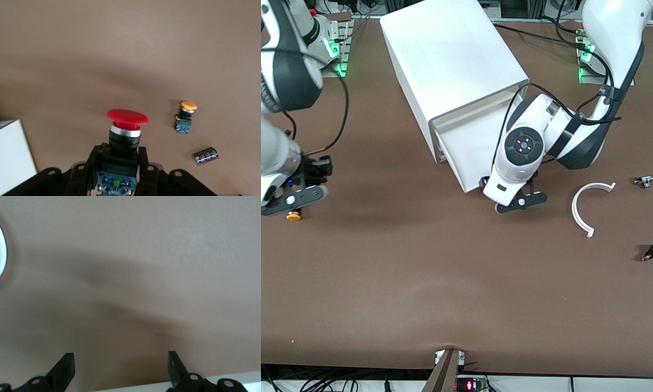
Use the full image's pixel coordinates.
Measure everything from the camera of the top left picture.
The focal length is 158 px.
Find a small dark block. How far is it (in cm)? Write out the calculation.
Pixel: (206, 156)
Edges: (195, 159), (216, 151)
Size in pixels = √((216 − 195)² + (159 − 151)²) = 22 px
Real size ≈ 6.3 cm
Distance from the camera = focal length × real size / size in pixels = 158 × 6.3 / 22 = 45.2 cm
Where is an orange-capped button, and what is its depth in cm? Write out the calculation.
Pixel: (185, 118)
Edges: (179, 132), (189, 101)
Size in pixels = √((189 − 179)² + (132 − 101)²) = 33 px
Real size ≈ 8.6 cm
Distance from the camera = focal length × real size / size in pixels = 158 × 8.6 / 33 = 41.2 cm
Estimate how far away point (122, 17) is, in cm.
36.7
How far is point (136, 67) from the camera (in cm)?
39.8
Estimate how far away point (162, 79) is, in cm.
40.5
